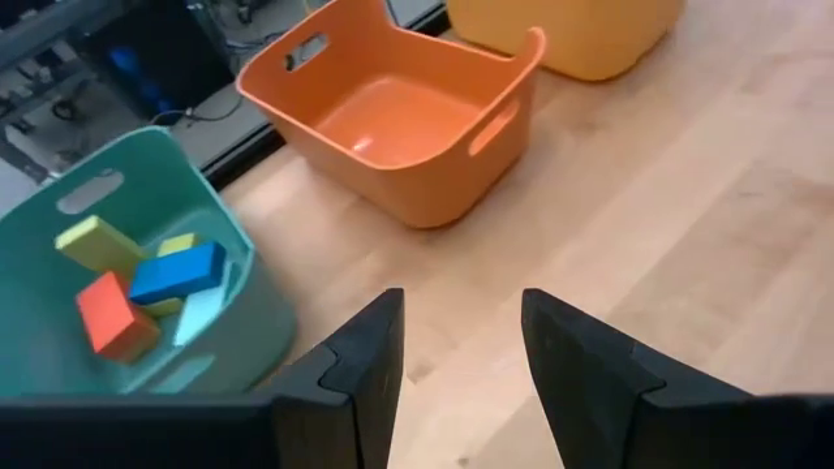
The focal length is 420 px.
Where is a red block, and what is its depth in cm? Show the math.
Position in the image: (123, 332)
Edge pixels: (90, 337), (133, 306)
Span in pixels = √((133 - 90)² + (337 - 306)²) = 53 px
Real span ≈ 3.2 cm
Distance = focal length · real span / span in pixels = 420 · 3.2 / 53 = 25.4 cm
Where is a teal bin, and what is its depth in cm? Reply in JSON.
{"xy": [137, 186], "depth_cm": 32.6}
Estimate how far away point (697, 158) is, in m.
0.27
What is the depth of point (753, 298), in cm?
21.7
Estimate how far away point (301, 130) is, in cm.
27.0
